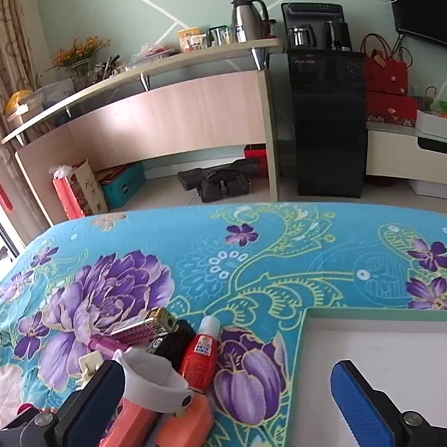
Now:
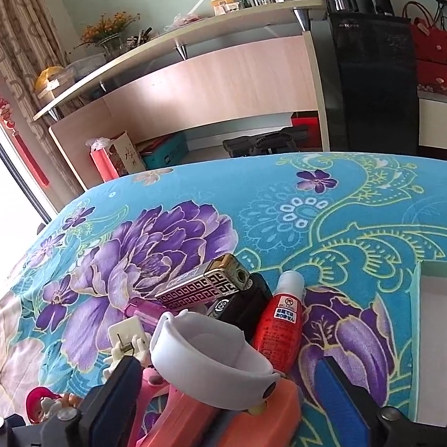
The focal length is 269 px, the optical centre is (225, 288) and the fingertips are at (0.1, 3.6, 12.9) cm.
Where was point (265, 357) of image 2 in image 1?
[185, 379]
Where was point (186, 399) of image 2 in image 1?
[133, 406]
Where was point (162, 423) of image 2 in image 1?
[117, 423]
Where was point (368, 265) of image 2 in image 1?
[273, 309]
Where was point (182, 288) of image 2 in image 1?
[130, 329]
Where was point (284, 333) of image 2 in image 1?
[201, 362]
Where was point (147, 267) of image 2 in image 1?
[105, 309]
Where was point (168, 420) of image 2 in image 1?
[121, 421]
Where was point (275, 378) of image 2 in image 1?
[190, 393]
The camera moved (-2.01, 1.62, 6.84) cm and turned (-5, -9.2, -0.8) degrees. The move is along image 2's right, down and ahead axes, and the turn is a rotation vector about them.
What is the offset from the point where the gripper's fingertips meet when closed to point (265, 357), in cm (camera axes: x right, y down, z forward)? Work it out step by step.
Match in image 1: (185, 379)
Lens distortion: too large to triangulate
Estimated depth ≈ 14.8 cm
Right of the camera = (x - centre x) · depth / focal length = (265 - 225) · 14.8 / 269 = 2.2 cm
Down from the camera = (y - centre y) · depth / focal length = (357 - 288) · 14.8 / 269 = 3.8 cm
From the fingertips = (right, down, depth) - fingertips = (2.2, 3.8, 14.8) - (0.1, 3.6, 12.9) = (2.1, 0.2, 1.9) cm
Between the fingers? no
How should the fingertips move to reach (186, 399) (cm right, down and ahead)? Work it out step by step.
Match in image 1: (133, 406)
Lens distortion: too large to triangulate
Estimated depth ≈ 12.0 cm
Right of the camera ≈ -1.9 cm
Down from the camera ≈ 5.3 cm
From the fingertips = (right, down, depth) - fingertips = (-1.9, 5.3, 12.0) - (0.1, 3.6, 12.9) = (-2.0, 1.7, -0.9) cm
Between the fingers? maybe
